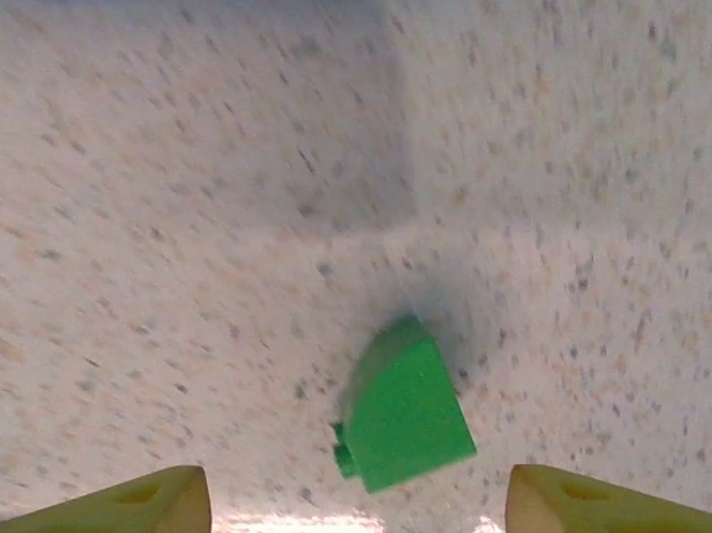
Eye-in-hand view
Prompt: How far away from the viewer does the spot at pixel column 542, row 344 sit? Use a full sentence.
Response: Measured from the camera, the spot at pixel column 542, row 344 is 6.6 inches away.

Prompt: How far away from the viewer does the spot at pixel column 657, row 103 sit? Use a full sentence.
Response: Measured from the camera, the spot at pixel column 657, row 103 is 6.4 inches away.

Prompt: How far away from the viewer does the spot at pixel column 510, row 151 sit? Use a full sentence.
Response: Measured from the camera, the spot at pixel column 510, row 151 is 6.4 inches away.

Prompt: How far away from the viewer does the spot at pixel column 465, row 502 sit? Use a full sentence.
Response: Measured from the camera, the spot at pixel column 465, row 502 is 6.7 inches away.

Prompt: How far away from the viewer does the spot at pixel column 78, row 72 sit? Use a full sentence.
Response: Measured from the camera, the spot at pixel column 78, row 72 is 6.2 inches away.

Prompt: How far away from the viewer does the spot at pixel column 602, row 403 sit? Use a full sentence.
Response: Measured from the camera, the spot at pixel column 602, row 403 is 6.7 inches away.

